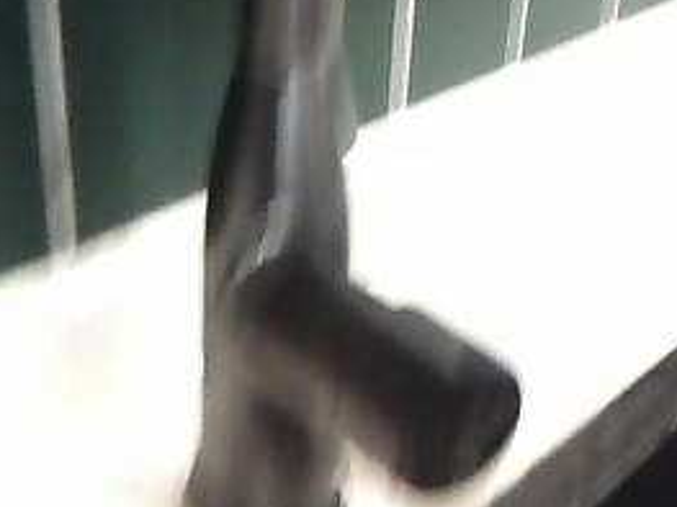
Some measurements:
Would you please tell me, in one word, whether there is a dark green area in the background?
Yes
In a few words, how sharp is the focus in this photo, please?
Blurry and soft
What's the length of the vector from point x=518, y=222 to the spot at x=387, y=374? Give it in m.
roughly 0.257 m
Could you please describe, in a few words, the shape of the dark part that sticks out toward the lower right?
Cylindrical with a rounded end
